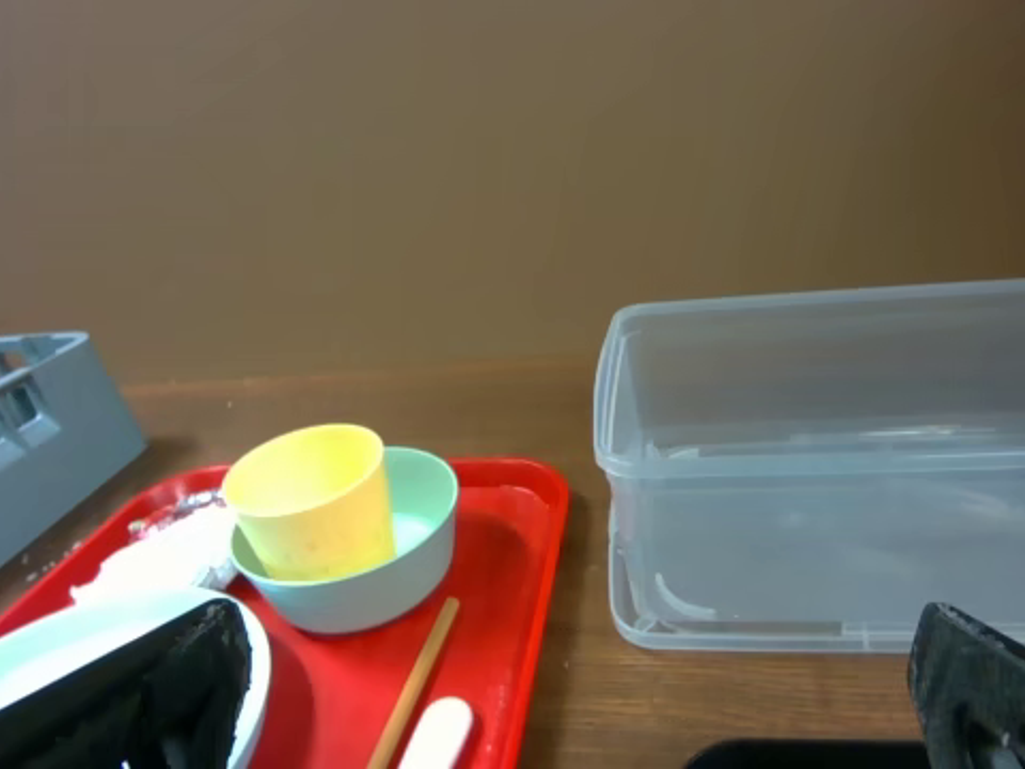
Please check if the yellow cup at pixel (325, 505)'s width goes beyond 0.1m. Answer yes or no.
no
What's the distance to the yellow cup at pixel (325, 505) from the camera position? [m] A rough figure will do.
The camera is 0.31m from the yellow cup at pixel (325, 505).
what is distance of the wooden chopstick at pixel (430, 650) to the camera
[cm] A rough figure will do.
It's roughly 33cm from the lens.
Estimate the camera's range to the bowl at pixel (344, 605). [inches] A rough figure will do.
Looks like 13in.
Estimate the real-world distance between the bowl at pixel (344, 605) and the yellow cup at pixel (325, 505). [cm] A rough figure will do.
I'd say 5cm.
